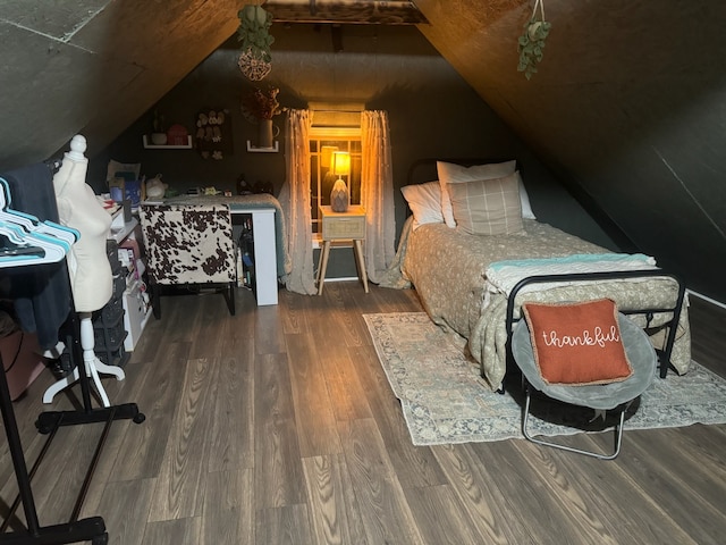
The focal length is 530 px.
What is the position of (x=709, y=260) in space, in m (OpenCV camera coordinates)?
(2.43, -0.08, 3.72)

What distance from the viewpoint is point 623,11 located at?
7.29 ft

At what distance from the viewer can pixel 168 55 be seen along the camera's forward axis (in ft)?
9.86

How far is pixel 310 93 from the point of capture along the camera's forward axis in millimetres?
4297

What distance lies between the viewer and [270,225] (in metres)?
3.89

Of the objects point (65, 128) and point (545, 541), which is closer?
point (545, 541)

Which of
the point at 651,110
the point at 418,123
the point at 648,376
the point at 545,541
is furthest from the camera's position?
the point at 418,123

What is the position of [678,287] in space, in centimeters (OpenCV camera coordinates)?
(165, 8, 277)

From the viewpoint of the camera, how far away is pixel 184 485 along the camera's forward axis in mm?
2113

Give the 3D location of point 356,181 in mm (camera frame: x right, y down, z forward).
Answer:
(-54, -787, 4578)

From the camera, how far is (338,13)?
349cm

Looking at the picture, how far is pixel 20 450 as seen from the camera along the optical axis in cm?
168

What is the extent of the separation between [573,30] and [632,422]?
192cm

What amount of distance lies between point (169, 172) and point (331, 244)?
143 cm

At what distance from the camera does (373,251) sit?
4.48 metres

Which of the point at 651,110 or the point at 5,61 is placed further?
the point at 651,110

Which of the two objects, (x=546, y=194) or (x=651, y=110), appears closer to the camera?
(x=651, y=110)

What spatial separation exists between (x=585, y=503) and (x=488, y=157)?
328cm

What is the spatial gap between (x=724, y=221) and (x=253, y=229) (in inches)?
120

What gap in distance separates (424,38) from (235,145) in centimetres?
176

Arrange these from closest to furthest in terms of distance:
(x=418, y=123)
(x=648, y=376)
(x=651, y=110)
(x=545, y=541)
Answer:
(x=545, y=541) → (x=648, y=376) → (x=651, y=110) → (x=418, y=123)

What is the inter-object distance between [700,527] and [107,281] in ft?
8.30

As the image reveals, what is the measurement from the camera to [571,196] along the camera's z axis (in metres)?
4.88
